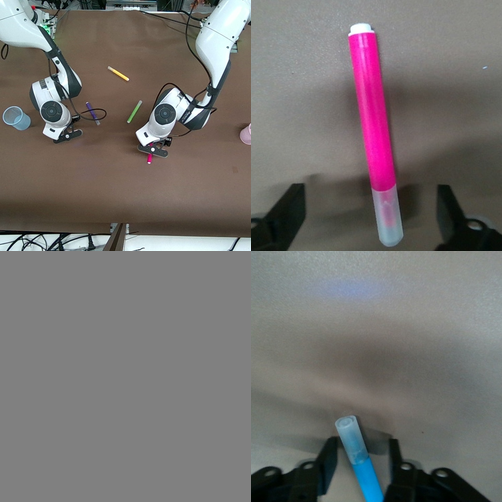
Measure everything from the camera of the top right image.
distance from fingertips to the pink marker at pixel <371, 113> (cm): 5.7
